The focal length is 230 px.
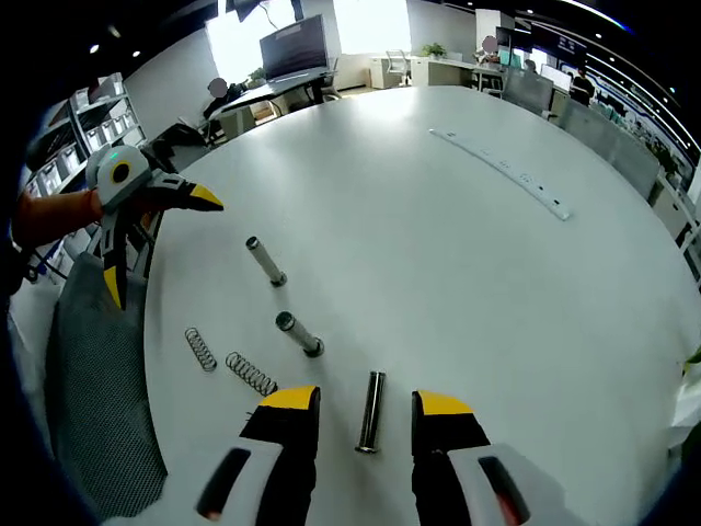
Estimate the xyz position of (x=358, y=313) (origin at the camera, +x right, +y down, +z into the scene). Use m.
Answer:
(-0.002, 0.028, 0.191)

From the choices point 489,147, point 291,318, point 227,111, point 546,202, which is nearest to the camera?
point 291,318

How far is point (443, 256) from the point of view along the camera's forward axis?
212mm

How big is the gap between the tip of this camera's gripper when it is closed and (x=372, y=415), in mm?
34

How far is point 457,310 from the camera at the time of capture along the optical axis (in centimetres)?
18.1

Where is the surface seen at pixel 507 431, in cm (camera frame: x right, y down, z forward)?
(11.0, 11.4, 12.1)

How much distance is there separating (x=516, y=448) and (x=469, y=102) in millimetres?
839

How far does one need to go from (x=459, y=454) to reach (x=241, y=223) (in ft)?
1.073

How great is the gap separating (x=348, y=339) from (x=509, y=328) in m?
0.137

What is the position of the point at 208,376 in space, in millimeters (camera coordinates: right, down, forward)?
(-144, 91, 170)

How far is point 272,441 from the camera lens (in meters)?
0.064

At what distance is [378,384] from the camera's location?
0.152m

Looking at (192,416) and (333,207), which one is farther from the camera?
(333,207)

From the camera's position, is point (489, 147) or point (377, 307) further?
point (489, 147)

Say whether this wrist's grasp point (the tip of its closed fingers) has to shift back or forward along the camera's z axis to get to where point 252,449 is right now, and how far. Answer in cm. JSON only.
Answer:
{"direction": "back", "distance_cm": 7.1}

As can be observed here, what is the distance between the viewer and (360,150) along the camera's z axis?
1.131ft

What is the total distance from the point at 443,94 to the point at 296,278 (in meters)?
0.804

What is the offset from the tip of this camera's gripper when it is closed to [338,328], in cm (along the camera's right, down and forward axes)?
(-2.2, -2.2, 6.0)

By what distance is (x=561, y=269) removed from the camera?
0.612ft

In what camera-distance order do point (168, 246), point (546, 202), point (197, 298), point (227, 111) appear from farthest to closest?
point (227, 111), point (168, 246), point (546, 202), point (197, 298)

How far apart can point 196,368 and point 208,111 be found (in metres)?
2.790

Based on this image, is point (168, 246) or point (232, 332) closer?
point (232, 332)

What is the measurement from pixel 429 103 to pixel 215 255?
0.655 meters

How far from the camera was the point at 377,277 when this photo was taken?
0.208m

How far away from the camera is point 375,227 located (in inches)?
9.53

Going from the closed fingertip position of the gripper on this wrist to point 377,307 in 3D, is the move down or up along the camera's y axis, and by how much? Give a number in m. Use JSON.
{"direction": "up", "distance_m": 0.039}

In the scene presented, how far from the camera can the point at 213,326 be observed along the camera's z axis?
19.9cm
